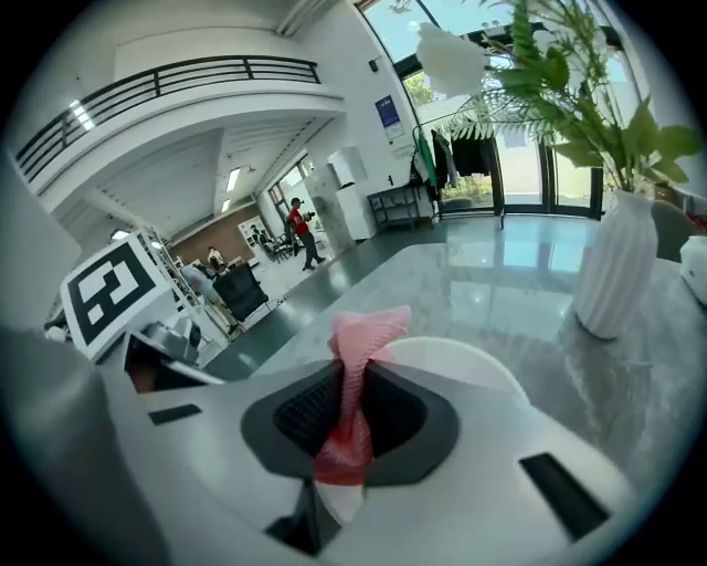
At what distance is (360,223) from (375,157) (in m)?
1.165

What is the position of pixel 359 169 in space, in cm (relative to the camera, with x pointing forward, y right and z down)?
(259.3, 11.5, -191.3)

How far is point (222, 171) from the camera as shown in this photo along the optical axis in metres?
2.415

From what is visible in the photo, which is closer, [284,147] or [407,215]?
[407,215]

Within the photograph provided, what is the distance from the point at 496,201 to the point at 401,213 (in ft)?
4.897

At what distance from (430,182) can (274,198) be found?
459.0 cm

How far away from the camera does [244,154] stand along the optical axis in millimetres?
2555

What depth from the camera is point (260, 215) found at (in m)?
4.900

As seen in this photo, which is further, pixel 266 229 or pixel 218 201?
pixel 266 229

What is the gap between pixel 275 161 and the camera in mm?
3800

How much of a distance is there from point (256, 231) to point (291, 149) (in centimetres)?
284.8

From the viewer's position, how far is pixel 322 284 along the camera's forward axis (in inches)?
83.32

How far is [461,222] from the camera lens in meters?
2.116

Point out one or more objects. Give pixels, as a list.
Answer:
- cloth [356,366]
- plate [470,359]

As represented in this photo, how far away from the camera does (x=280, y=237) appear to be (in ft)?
16.469

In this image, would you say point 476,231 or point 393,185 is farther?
point 393,185

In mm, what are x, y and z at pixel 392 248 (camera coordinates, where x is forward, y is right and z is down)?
(2222, 548, -421)

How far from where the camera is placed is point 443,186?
1884 mm
